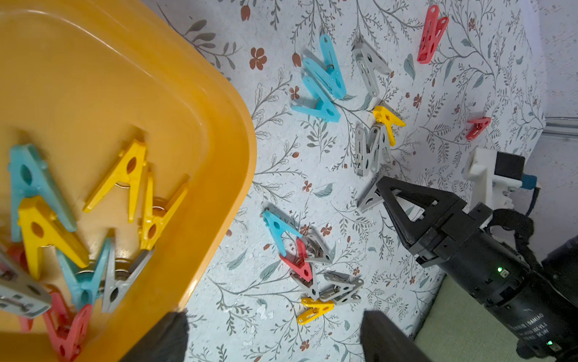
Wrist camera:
Distance of pixel 533,165 from the lens?
a) 26.2 inches
b) 56.5 inches
a) 26.2 inches
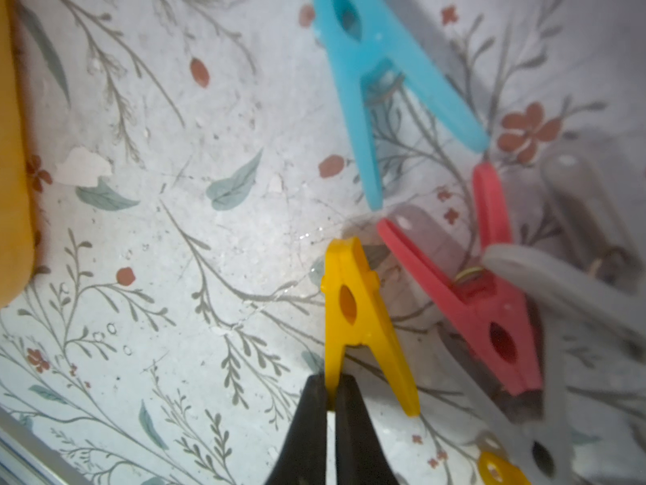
Distance of pixel 603,25 from the lens?
a) 2.2 inches
b) 1.5 inches
a) 2.2 inches
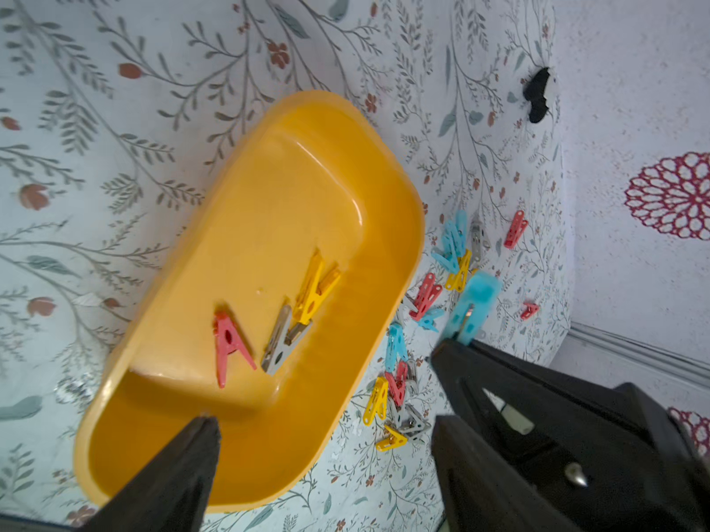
Distance of pixel 268,316 from the lens?
a) 9.4 inches
b) 18.4 inches
c) 4.8 inches
d) 2.4 inches
a) 9.4 inches
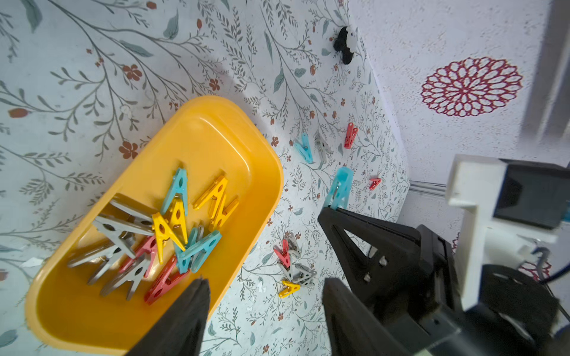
Distance of pixel 194,233 from the lens?
a) 10.3 inches
b) 19.8 inches
a) 10.3 inches
